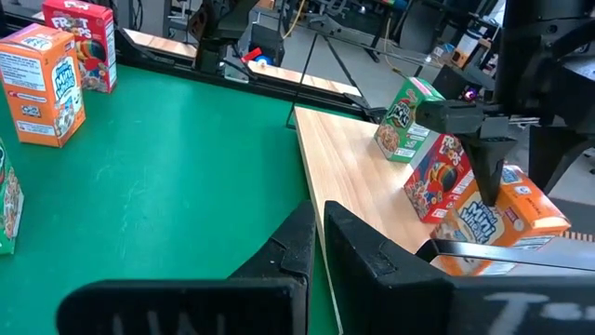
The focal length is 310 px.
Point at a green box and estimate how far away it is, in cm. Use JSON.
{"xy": [400, 136], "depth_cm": 48.0}
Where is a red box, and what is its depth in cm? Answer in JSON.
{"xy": [81, 18], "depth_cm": 41.5}
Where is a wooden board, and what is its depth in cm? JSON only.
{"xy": [354, 178], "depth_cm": 44.3}
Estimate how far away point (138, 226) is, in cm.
32.1
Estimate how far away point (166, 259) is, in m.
0.303
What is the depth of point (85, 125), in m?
0.416
